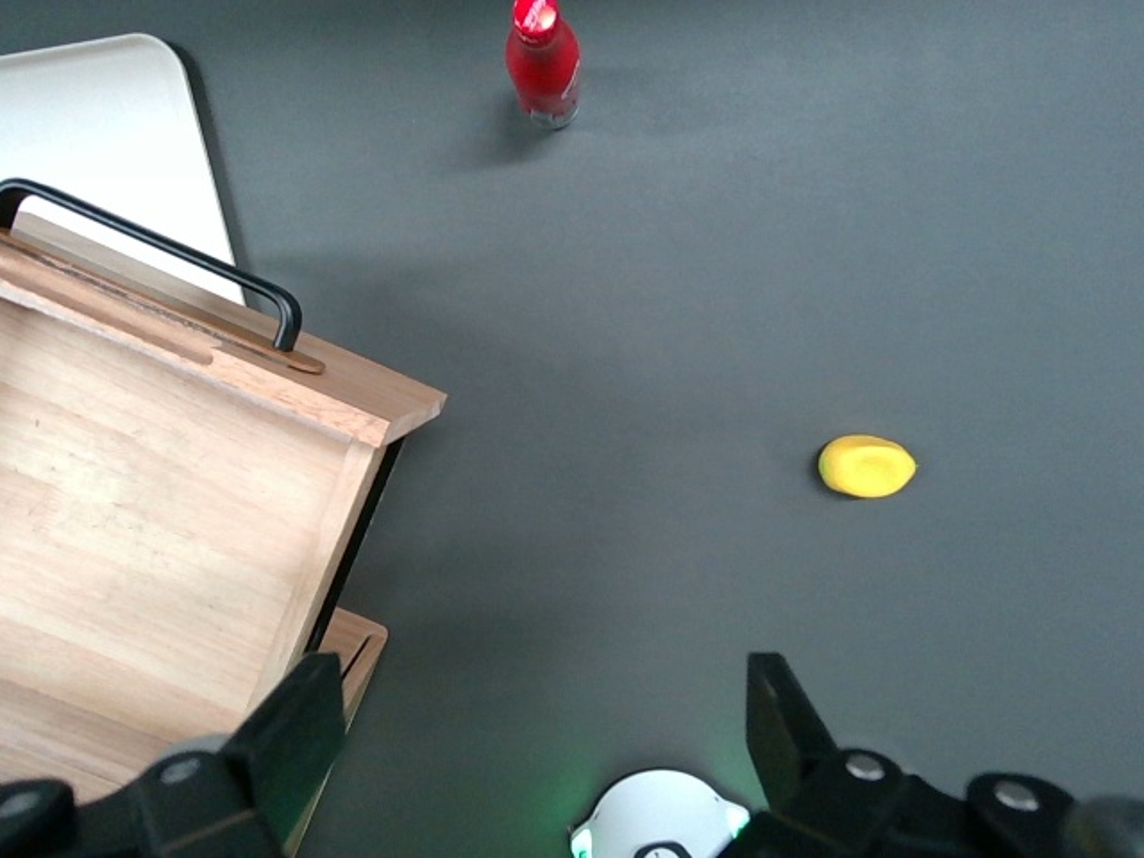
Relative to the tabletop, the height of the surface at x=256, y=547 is 21 centimetres.
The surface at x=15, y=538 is 21 centimetres above the tabletop.
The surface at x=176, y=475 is 20 centimetres above the tabletop.
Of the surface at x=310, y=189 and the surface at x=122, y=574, the surface at x=122, y=574 is higher.
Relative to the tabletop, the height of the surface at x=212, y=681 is 21 centimetres.
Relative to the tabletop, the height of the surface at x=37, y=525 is 21 centimetres.
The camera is 63 centimetres above the tabletop.
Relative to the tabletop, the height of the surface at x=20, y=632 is 21 centimetres.
